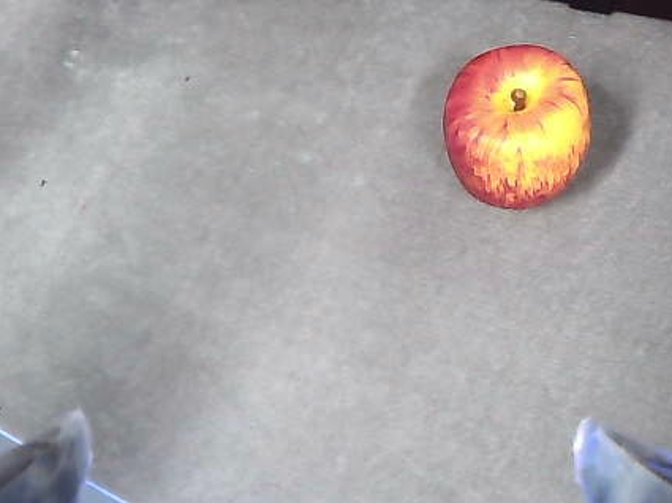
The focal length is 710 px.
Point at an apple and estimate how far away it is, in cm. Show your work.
Position in the image: (517, 105)
Edges: (517, 45), (517, 208)
Apparent span = 208 − 45 = 163 px
Real span ≈ 7.7 cm
Distance = focal length × real span ÷ apparent span = 710 × 7.7 ÷ 163 = 33.5 cm
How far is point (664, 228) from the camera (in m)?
0.35
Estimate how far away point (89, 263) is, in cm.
45.5
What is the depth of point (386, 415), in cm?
36.4
